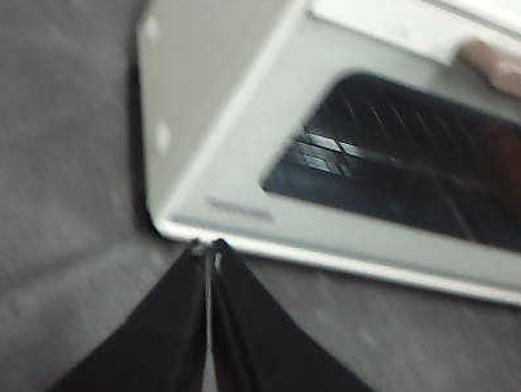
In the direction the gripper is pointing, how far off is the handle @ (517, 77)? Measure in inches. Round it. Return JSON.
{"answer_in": 5}
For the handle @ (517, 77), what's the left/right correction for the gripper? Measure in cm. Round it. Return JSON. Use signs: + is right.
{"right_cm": 12}
